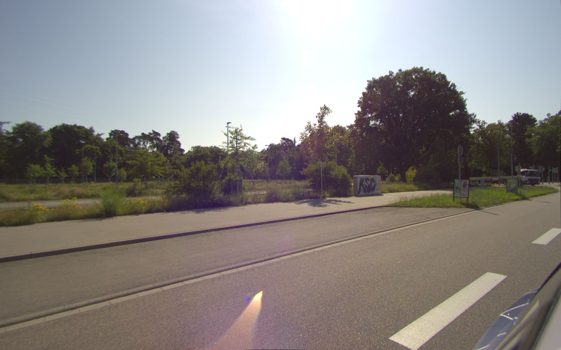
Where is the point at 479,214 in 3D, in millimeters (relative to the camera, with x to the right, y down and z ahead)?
(7827, 1592, 11206)

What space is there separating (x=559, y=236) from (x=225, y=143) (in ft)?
47.1

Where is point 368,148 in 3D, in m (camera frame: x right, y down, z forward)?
(14.92, -3.68, 47.38)

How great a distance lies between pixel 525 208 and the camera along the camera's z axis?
42.4 feet

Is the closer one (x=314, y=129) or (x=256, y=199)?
(x=256, y=199)

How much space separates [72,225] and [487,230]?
38.9 ft

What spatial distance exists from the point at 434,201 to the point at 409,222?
6.33m

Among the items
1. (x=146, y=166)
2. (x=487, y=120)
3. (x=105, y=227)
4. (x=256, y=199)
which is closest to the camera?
(x=105, y=227)

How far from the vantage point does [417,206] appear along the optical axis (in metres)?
13.9

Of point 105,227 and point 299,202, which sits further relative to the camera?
point 299,202

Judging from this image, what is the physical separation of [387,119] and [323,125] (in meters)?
36.8

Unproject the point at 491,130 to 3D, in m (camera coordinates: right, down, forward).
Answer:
(50.70, -9.47, 68.64)

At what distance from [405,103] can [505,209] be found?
121 ft

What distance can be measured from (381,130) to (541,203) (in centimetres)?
3348

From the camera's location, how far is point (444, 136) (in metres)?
44.9

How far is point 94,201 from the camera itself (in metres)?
10.5

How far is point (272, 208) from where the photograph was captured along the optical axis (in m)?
12.7

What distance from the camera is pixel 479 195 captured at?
18107mm

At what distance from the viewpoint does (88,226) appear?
8.44 meters

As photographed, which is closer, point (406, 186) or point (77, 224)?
point (77, 224)

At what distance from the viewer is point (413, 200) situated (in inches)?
578

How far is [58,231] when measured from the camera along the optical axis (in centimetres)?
768

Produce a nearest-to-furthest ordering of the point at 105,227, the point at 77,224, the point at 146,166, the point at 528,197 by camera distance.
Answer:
the point at 105,227
the point at 77,224
the point at 528,197
the point at 146,166
